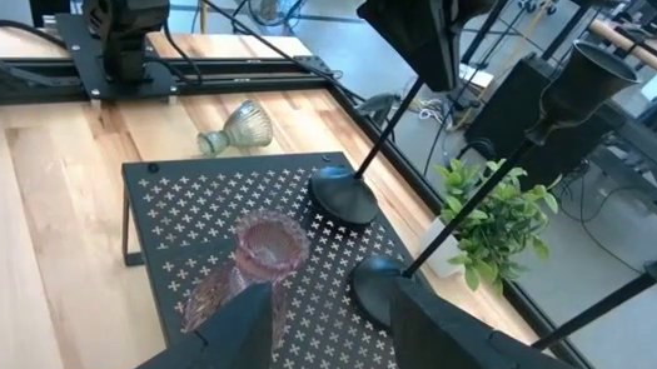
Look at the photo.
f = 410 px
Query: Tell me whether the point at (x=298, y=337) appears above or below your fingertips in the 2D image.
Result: In the 2D image, the point at (x=298, y=337) is below the fingertips.
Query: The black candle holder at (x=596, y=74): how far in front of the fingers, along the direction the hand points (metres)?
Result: 0.089 m forward.
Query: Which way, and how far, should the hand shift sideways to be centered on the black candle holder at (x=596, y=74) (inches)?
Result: Maybe 4.6 in right.
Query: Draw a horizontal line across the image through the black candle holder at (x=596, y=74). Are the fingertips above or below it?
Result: The fingertips appear below the black candle holder at (x=596, y=74) in the image.
